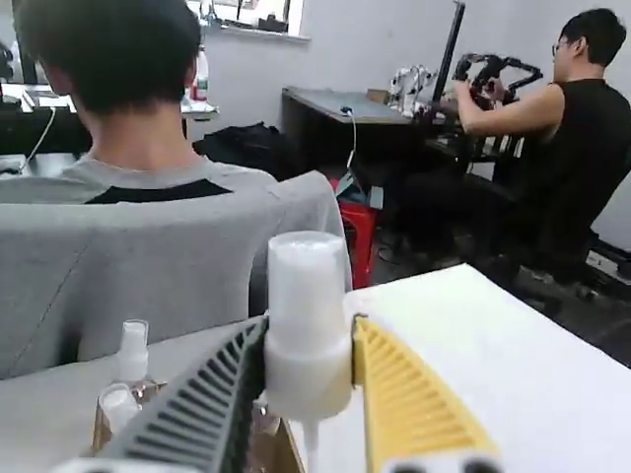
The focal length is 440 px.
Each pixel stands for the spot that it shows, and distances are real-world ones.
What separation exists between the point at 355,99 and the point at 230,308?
6.787 feet

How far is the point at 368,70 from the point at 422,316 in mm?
2281

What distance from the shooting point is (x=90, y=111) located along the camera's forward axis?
0.499m

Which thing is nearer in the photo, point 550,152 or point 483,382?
point 483,382

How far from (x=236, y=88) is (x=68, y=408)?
6.870ft

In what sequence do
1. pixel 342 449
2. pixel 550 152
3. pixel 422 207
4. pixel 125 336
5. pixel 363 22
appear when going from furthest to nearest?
pixel 363 22 → pixel 422 207 → pixel 550 152 → pixel 342 449 → pixel 125 336

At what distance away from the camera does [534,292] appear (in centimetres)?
187.1

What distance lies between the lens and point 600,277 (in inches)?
86.73

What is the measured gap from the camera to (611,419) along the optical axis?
0.493 metres

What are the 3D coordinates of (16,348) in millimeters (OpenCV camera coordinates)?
(-294, 107, 436)

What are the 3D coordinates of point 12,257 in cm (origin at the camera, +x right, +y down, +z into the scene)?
(-26.3, 1.7, 38.6)

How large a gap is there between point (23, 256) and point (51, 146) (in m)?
0.731

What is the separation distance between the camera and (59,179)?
474 mm

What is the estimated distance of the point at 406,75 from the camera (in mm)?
2427

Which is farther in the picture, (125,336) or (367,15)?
(367,15)

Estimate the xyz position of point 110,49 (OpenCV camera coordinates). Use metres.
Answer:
(-0.210, -0.193, 0.456)

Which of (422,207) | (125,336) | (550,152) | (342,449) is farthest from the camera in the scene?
(422,207)

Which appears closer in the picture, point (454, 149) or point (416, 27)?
point (454, 149)

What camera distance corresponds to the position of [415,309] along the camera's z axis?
0.631 metres

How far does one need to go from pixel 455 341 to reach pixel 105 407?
441mm

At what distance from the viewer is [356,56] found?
2541 mm

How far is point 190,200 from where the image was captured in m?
0.452

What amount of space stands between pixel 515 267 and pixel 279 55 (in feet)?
5.126
